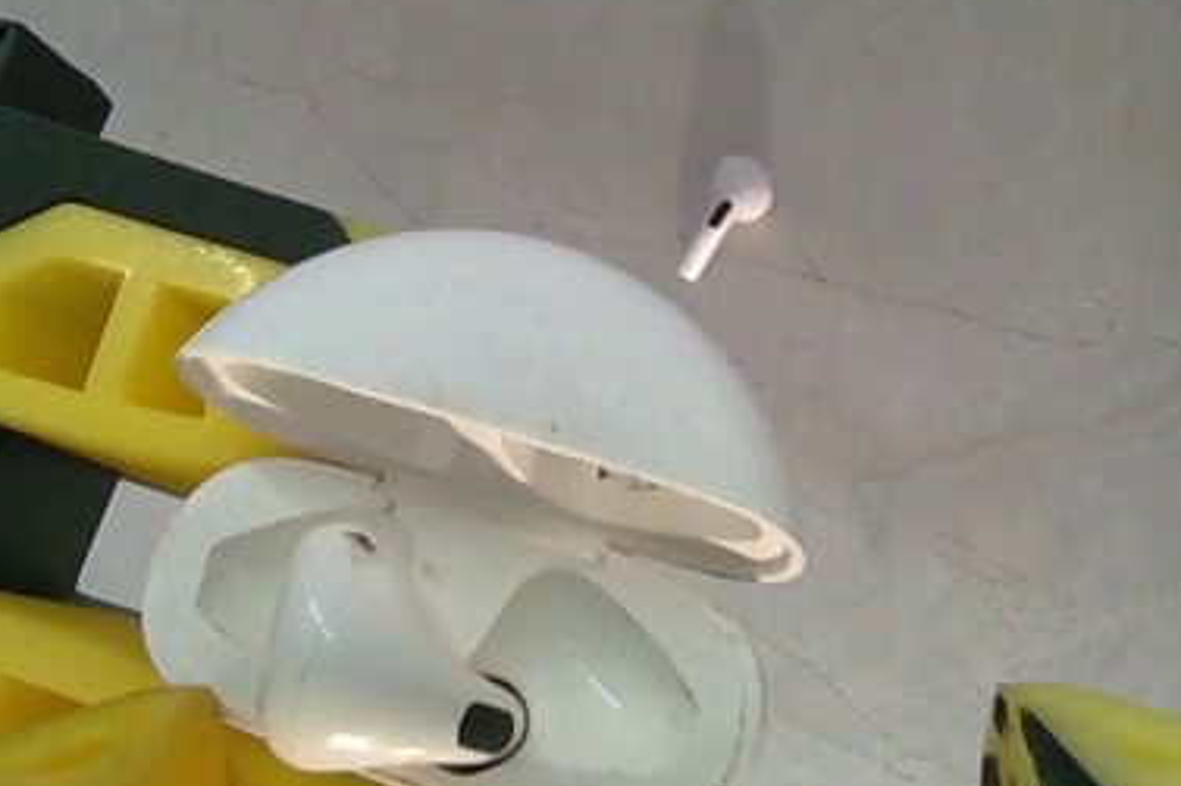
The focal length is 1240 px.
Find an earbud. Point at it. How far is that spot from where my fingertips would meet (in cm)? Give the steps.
Where the fingertips would meet: at (606, 750), depth ~ 9.3 cm
Earbud: at (368, 687), depth ~ 8.6 cm
Ahead = object depth - fingertip depth = 8.6 - 9.3 = -0.7 cm
Right of the fingertips ~ -1.7 cm
Down from the fingertips ~ -0.7 cm
Straight-line distance = sqrt(ahead**2 + right**2 + down**2) = sqrt((-0.7)**2 + (-1.7)**2 + (-0.7)**2) = 2.0 cm
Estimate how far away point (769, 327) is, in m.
0.295
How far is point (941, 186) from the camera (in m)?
0.284
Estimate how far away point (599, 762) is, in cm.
8.7
